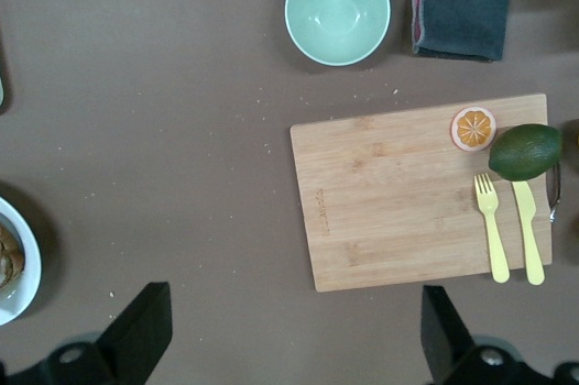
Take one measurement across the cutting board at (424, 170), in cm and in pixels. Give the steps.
Real span ~ 23.8 cm
Endpoints: (417, 109), (439, 279)
Span in the image = sqrt((439 - 417)**2 + (279 - 109)**2) = 171 px
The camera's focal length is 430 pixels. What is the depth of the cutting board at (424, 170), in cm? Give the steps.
Depth = focal length * real span / span in the image = 430 * 23.8 / 171 = 59.8 cm
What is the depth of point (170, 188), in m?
0.59
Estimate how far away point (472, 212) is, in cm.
56.6
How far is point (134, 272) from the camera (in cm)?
61.4
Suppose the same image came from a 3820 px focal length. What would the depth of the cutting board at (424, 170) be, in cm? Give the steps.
Depth = focal length * real span / span in the image = 3820 * 23.8 / 171 = 531.7 cm
